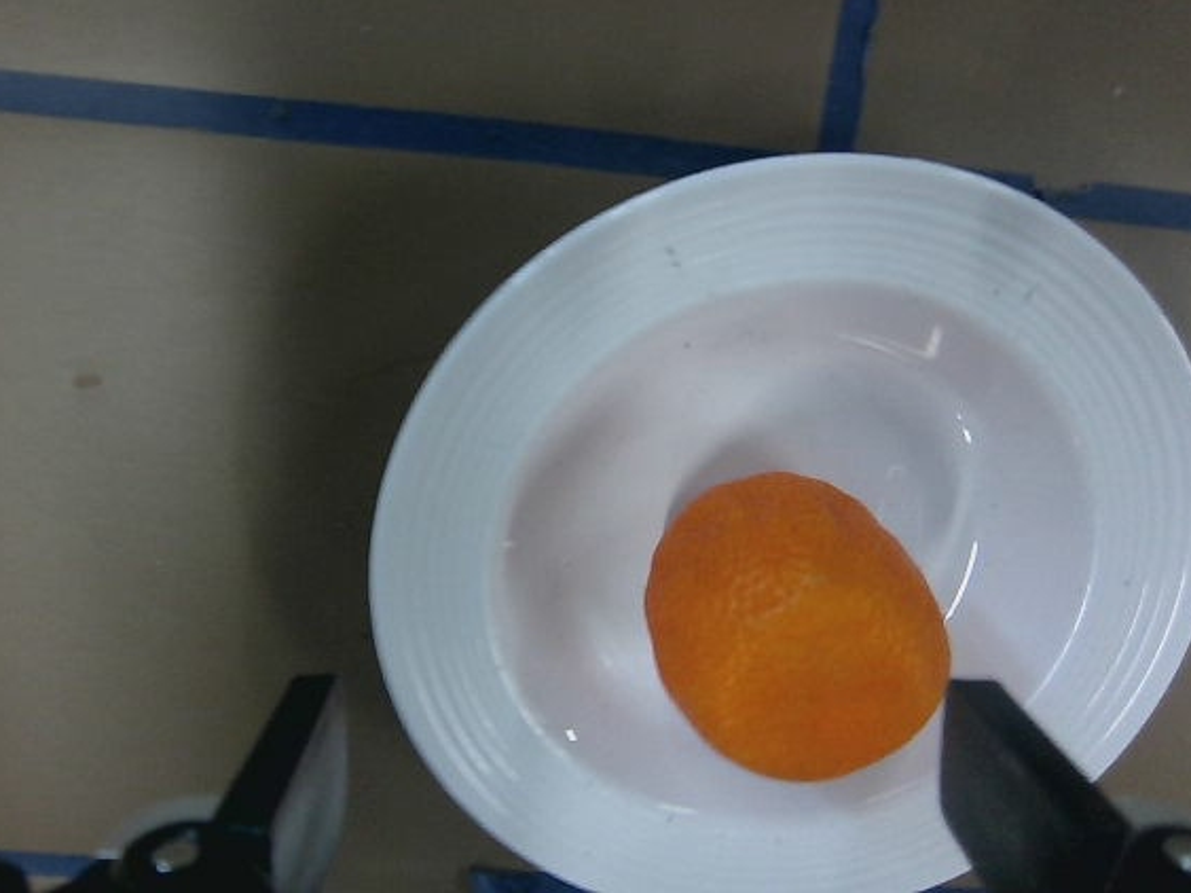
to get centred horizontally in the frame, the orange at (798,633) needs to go left.
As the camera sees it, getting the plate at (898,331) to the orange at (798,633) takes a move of 3 cm left, 7 cm down and 3 cm back.
